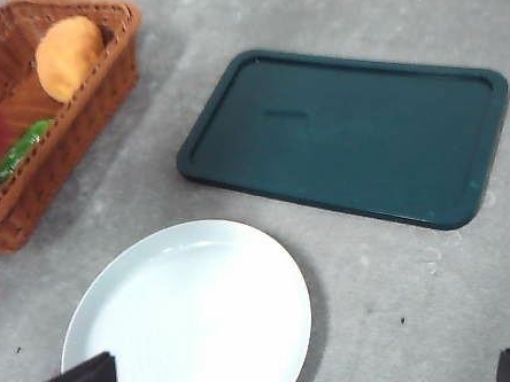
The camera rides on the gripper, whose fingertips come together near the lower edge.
The gripper's remaining advance to be level with the plate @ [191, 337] is 22.8 cm.
In this image, the plate sits on the gripper's left.
